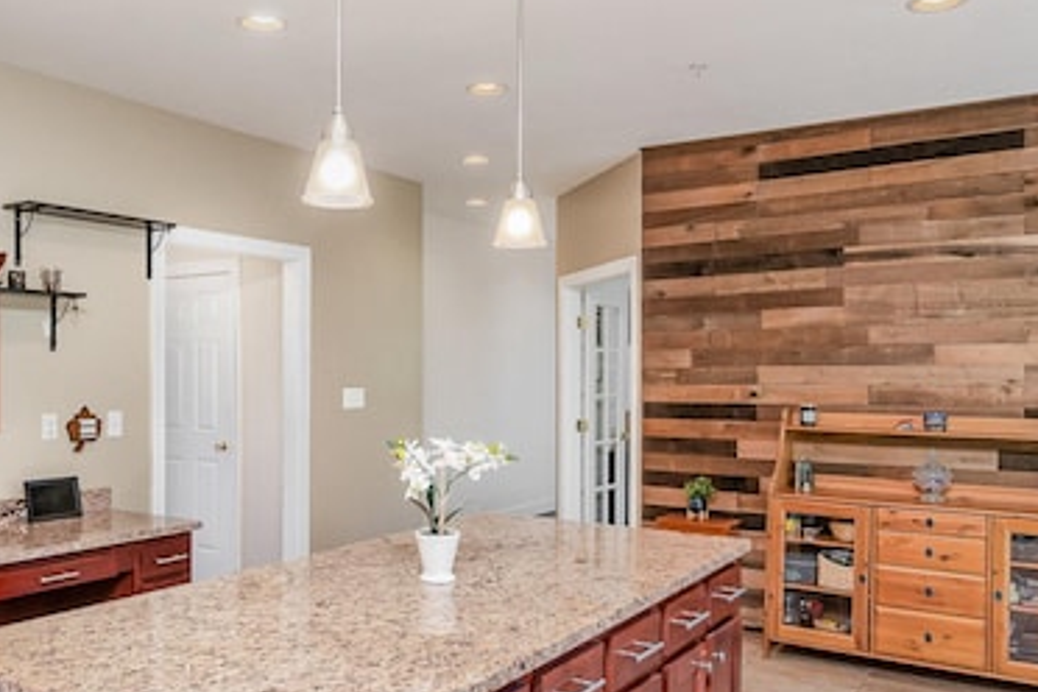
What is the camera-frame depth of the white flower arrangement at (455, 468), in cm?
237.9
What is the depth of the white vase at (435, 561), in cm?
237.3
